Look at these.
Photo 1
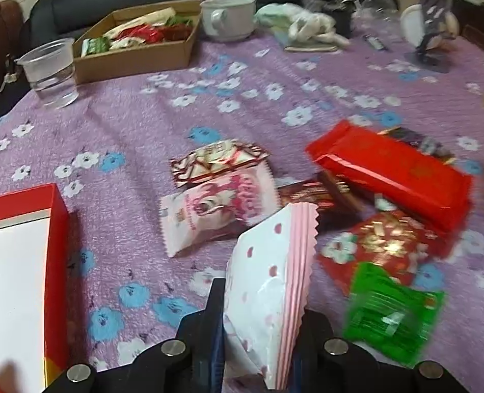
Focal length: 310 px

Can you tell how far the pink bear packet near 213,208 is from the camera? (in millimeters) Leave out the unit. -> 181
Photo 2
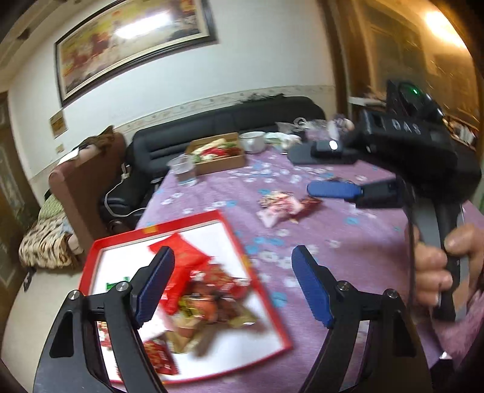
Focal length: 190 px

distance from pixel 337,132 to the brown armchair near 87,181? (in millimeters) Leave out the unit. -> 1483
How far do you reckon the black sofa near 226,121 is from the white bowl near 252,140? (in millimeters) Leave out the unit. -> 1023
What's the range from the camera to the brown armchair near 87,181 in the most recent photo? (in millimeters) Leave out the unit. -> 1032
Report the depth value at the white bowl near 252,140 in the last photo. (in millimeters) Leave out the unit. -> 603
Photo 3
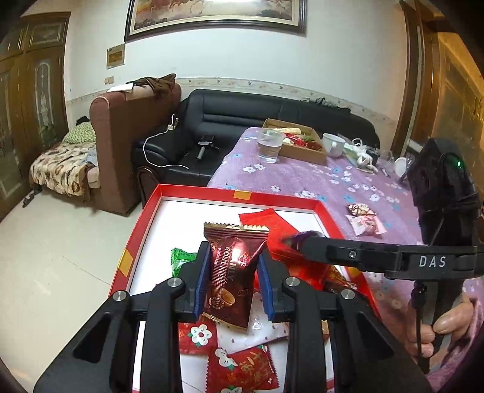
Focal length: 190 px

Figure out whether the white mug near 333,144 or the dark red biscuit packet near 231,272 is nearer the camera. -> dark red biscuit packet
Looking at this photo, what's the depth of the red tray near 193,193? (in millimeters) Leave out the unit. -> 273
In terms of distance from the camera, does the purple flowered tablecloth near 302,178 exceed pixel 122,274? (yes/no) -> Yes
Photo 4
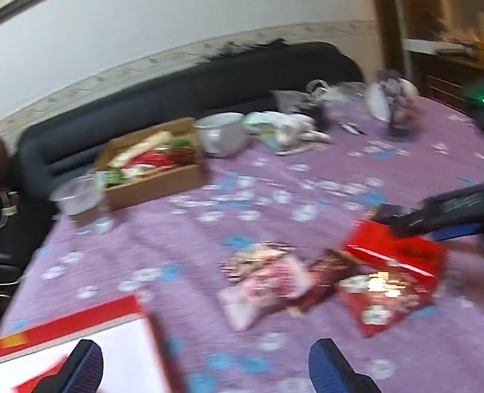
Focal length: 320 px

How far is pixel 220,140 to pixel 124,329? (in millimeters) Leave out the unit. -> 374
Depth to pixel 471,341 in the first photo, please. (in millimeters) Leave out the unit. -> 128
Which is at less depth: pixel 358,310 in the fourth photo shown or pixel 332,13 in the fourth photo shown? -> pixel 358,310 in the fourth photo shown
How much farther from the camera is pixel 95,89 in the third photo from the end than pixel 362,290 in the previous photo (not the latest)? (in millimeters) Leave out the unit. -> 1154
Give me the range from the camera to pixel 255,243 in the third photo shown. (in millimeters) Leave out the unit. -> 111
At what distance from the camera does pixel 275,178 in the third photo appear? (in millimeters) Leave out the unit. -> 384
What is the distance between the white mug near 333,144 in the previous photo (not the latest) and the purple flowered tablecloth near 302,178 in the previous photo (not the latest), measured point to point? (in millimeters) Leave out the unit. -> 240
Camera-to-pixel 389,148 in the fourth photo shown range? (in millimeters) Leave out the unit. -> 511
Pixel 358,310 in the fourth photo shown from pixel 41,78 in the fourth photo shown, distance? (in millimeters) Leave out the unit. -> 1863
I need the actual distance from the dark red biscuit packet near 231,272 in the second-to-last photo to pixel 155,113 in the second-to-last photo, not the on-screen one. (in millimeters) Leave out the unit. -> 1463
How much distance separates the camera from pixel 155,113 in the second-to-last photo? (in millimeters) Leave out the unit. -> 1242
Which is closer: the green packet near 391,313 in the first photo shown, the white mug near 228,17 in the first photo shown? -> green packet
